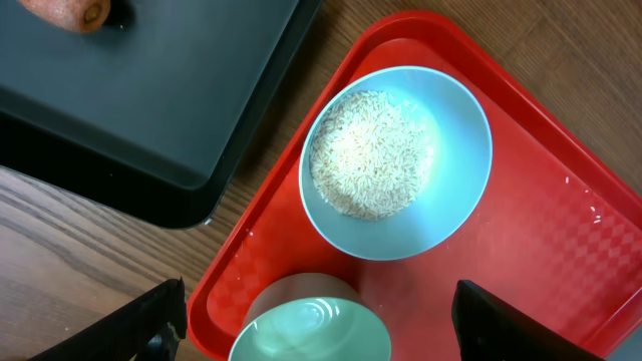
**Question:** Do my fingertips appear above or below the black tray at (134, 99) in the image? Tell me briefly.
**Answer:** The fingertips appear below the black tray at (134, 99) in the image.

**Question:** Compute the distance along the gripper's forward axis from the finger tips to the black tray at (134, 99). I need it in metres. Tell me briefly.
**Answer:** 0.130 meters ahead.

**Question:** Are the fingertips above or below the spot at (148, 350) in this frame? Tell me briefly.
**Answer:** The fingertips appear above the spot at (148, 350) in the frame.

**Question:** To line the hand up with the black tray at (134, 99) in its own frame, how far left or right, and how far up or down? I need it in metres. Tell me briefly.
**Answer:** You'd move 0.114 meters to the left and 0.030 meters up.

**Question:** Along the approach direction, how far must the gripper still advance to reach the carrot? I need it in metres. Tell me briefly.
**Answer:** Looks like 0.099 meters.

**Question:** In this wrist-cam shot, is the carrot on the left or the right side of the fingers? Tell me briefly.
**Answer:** Left, I think.

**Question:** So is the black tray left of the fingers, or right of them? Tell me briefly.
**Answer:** Left, as far as I can tell.

